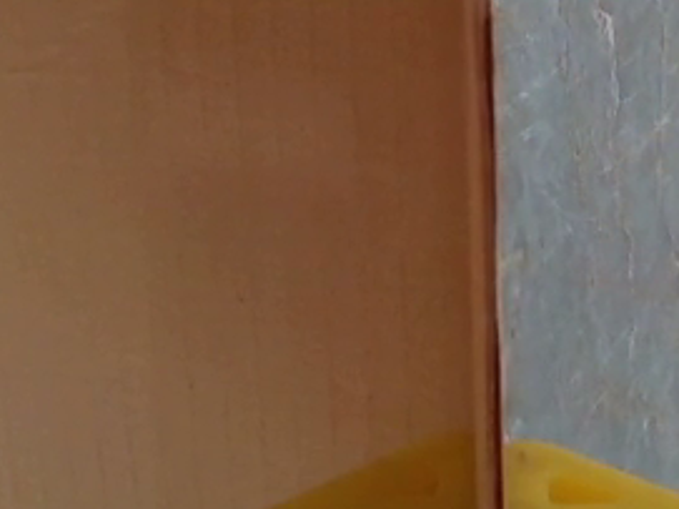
true distance the spot at pixel (x=519, y=91) to the spot at pixel (x=657, y=224) (cm) ... 12.0
farther object (the spot at pixel (x=519, y=91) | the spot at pixel (x=625, y=352)) ... spot at pixel (x=625, y=352)
the spot at pixel (x=514, y=63) depth (from camera) (cm) ... 26.8
the spot at pixel (x=667, y=369) depth (from camera) (cm) ... 39.9
3D distance between the spot at pixel (x=514, y=63) and the spot at pixel (x=625, y=352) (cm) ... 14.2
the spot at pixel (x=637, y=174) z-depth (cm) ... 34.2
nearer of the spot at pixel (x=409, y=492) and the spot at pixel (x=657, y=224) ... spot at pixel (x=409, y=492)
